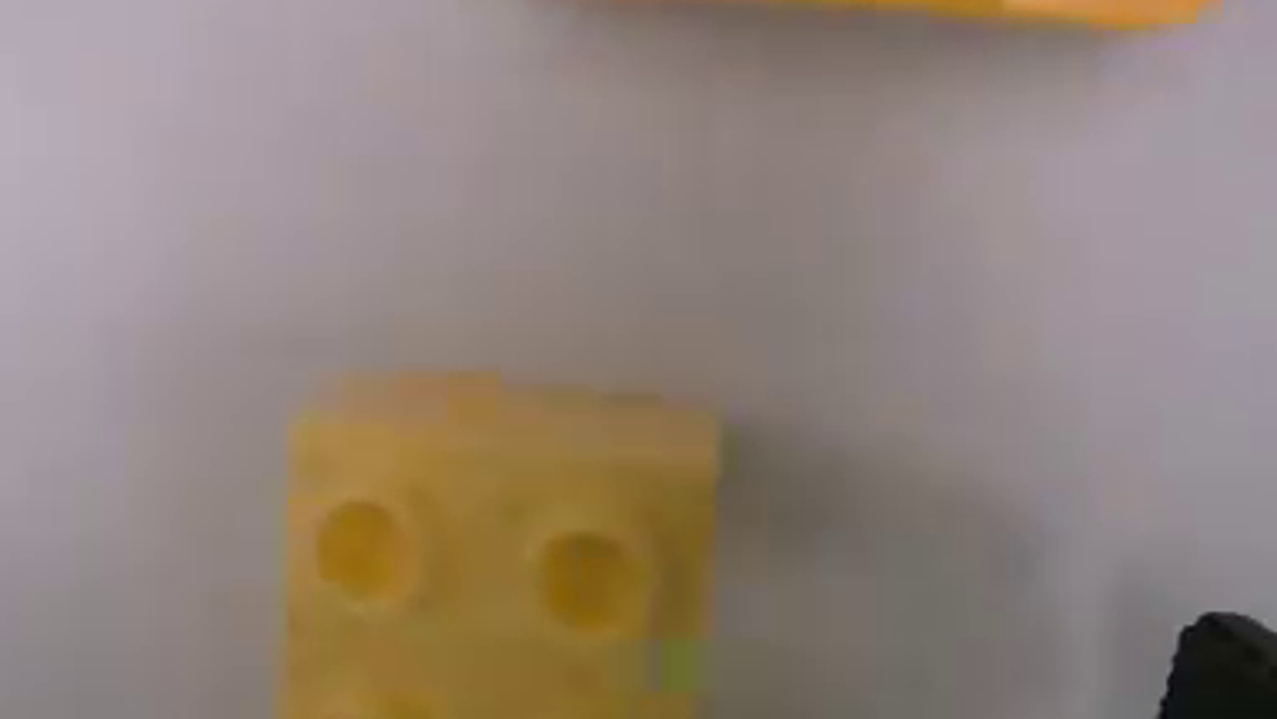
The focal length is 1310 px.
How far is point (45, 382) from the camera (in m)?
0.12
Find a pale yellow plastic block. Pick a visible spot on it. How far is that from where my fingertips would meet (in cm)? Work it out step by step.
Where the fingertips would meet: pixel (536, 697), depth: about 9.5 cm
Pale yellow plastic block: pixel (496, 546), depth: about 9.3 cm
Forward = object depth - fingertip depth = 9.3 - 9.5 = -0.2 cm
Right of the fingertips: about -0.3 cm
Down from the fingertips: about -1.1 cm
Straight-line distance = sqrt(forward^2 + right^2 + down^2) = sqrt((-0.2)^2 + (-0.3)^2 + (-1.1)^2) = 1.2 cm
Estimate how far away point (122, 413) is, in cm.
12.1
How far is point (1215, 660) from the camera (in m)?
0.09
